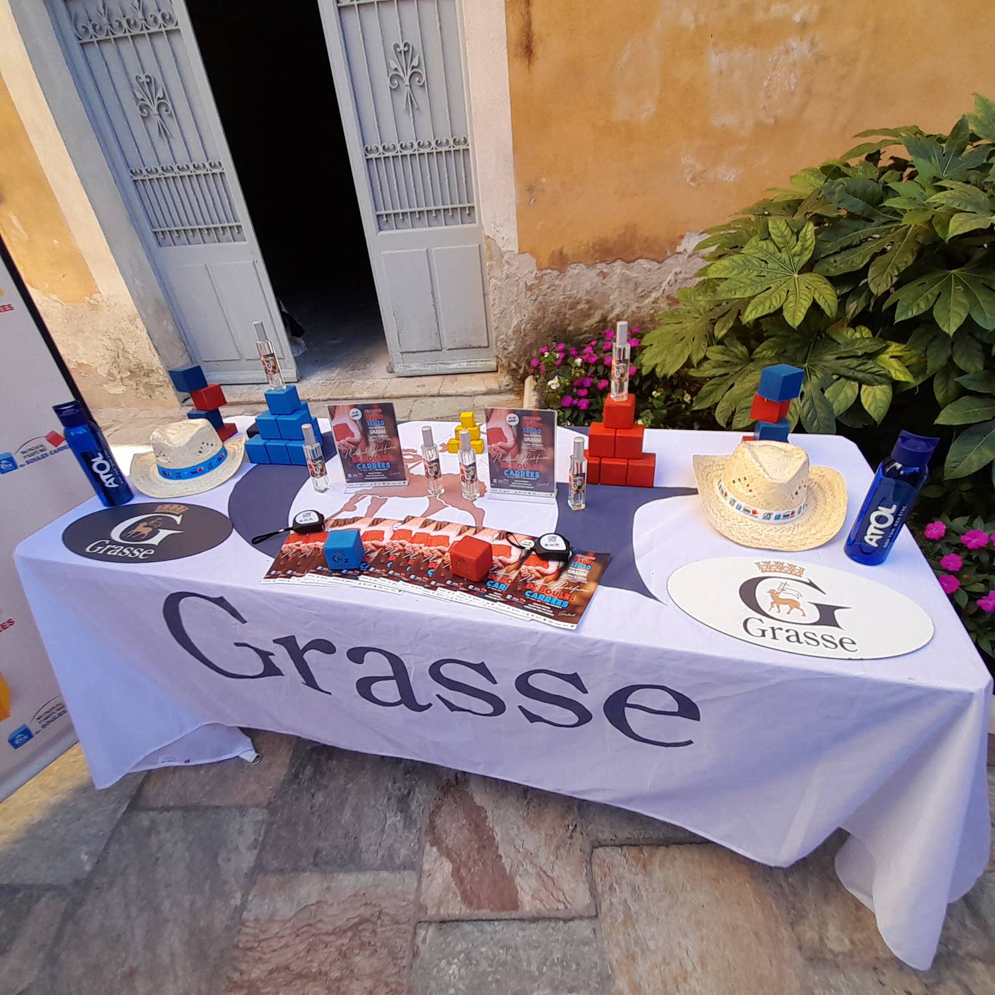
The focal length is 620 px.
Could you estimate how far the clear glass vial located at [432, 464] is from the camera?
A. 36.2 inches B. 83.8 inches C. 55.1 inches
C
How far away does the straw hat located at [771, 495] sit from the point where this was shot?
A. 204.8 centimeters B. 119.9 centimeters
B
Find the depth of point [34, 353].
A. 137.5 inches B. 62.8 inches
B
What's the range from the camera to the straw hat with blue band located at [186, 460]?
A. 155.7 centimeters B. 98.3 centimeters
A
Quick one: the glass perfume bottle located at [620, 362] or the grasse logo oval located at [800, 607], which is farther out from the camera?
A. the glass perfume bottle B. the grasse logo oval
A
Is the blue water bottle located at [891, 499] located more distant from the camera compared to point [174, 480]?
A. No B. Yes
A
